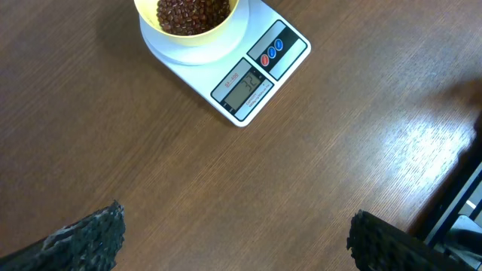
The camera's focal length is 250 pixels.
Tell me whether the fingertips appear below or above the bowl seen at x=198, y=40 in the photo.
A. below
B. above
A
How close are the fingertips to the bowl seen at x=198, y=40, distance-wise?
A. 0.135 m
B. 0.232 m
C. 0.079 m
B
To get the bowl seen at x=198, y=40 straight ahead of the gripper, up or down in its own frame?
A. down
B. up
B
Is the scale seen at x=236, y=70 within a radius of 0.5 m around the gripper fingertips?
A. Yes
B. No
A
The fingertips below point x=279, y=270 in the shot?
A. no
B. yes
A
